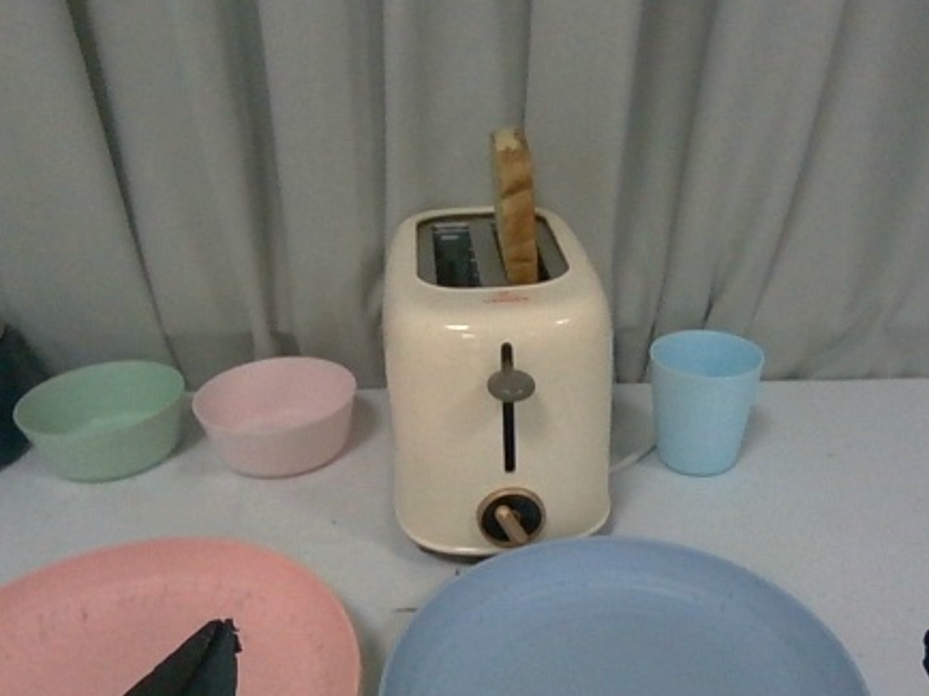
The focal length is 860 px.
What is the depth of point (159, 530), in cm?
57.2
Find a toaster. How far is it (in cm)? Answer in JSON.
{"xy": [495, 365], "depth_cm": 45.2}
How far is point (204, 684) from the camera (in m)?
0.086
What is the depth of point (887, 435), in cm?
64.6
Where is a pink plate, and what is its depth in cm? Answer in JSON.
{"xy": [16, 675], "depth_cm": 43.5}
